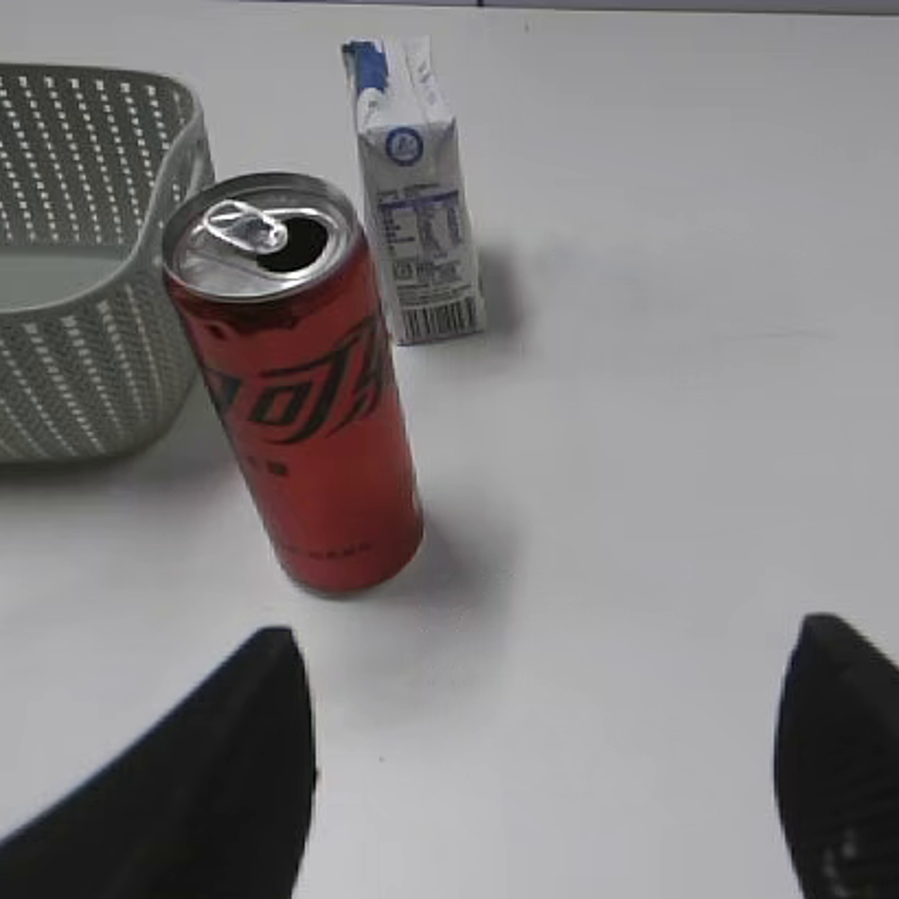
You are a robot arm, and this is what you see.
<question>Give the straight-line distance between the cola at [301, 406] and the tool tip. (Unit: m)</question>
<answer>0.206</answer>
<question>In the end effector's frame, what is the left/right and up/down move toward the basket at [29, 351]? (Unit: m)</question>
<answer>0.167 to the left / 0.034 down</answer>
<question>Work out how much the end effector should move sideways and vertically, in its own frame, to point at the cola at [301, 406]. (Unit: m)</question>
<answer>0.067 to the left / 0.033 down</answer>
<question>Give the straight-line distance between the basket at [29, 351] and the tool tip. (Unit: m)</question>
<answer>0.302</answer>
